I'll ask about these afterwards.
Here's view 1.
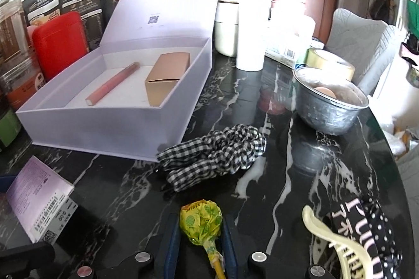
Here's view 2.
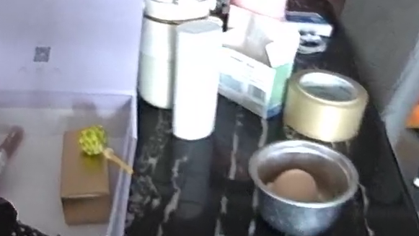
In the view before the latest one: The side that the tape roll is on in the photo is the right.
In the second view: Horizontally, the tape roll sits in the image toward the right.
